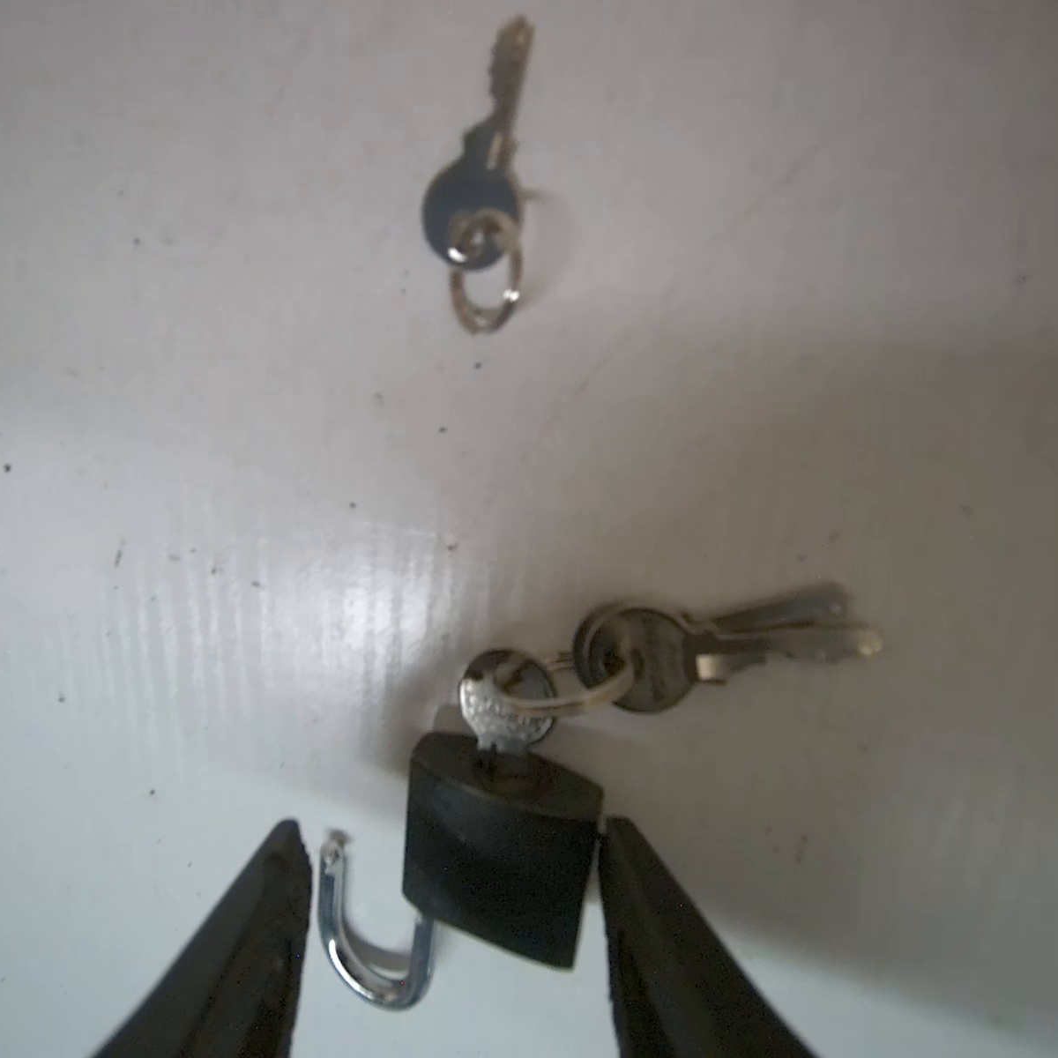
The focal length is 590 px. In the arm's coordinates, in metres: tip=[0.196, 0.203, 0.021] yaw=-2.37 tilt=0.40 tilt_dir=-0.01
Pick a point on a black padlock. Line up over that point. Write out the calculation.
Black padlock: at (494, 852)
Spot straight below the gripper: (453, 839)
Gap right in the image ≈ 0.007 m
Gap up in the image ≈ 0.000 m
Image right, in the arm's axes = (cos(yaw), sin(yaw)) = (cos(-2.37), sin(-2.37)) = (-0.717, -0.697)
Image up, in the arm's axes = (-sin(yaw), cos(yaw)) = (0.697, -0.717)
Move = gap right · image right + gap up · image up = 0.007 · (-0.717, -0.697) + 0.000 · (0.697, -0.717) = (-0.005, -0.005) m
New position = tip + move = (0.196, 0.203) + (-0.005, -0.005) = (0.191, 0.198) m
Distance to move = √((-0.005)² + (-0.005)²) = 0.007 m
Lined up before the move (within 0.02 m)? 0.007 < 0.02, so yes
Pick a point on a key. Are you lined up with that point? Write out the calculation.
Key: at (502, 711)
Spot straight below the gripper: (453, 839)
Gap right in the image ≈ 0.007 m
Gap up in the image ≈ 0.020 m
Image right, in the arm's axes = (cos(yaw), sin(yaw)) = (cos(-2.37), sin(-2.37)) = (-0.717, -0.697)
Image up, in the arm's axes = (-sin(yaw), cos(yaw)) = (0.697, -0.717)
Move = gap right · image right + gap up · image up = 0.007 · (-0.717, -0.697) + 0.020 · (0.697, -0.717) = (0.009, -0.019) m
New position = tip + move = (0.196, 0.203) + (0.009, -0.019) = (0.205, 0.184) m
Distance to move = √(0.009² + (-0.019)²) = 0.021 m
Lined up (within 0.02 m)? 0.021 ≥ 0.02, so no
